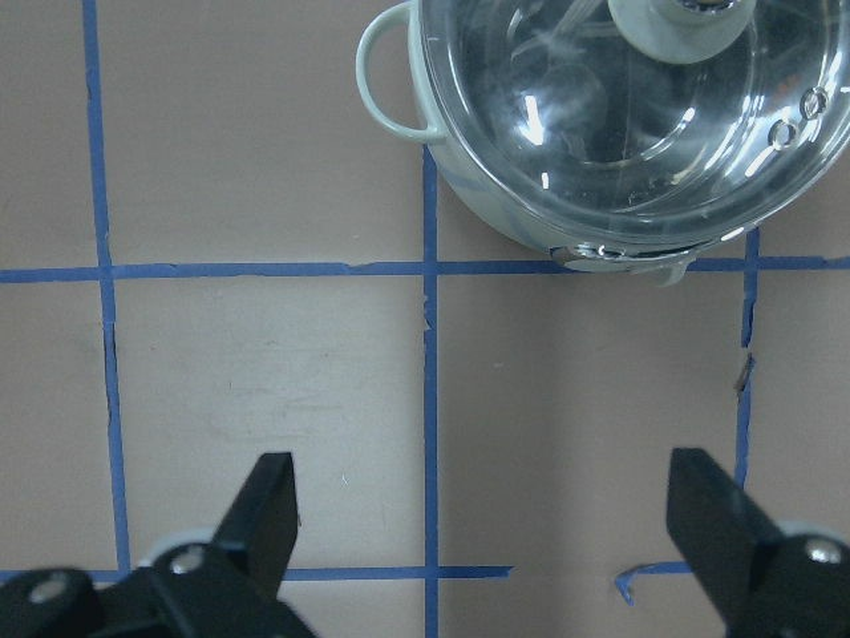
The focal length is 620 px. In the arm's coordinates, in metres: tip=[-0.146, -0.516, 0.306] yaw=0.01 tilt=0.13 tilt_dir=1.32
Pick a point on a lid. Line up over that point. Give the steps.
Lid: at (627, 138)
Where the gripper would land: (447, 338)
Gap right in the image: about 0.106 m
Gap up in the image: about 0.126 m
Image right, in the arm's axes = (cos(yaw), sin(yaw)) = (cos(0.01), sin(0.01)) = (1.000, 0.010)
Image up, in the arm's axes = (-sin(yaw), cos(yaw)) = (-0.010, 1.000)
Move = gap right * image right + gap up * image up = 0.106 * (1.000, 0.010) + 0.126 * (-0.010, 1.000) = (0.105, 0.127) m
Goal = tip + move = (-0.146, -0.516) + (0.105, 0.127) = (-0.041, -0.389) m
Length of the move = sqrt(0.105^2 + 0.127^2) = 0.165 m
Already lined up (within 0.02 m)? 0.165 >= 0.02, so no
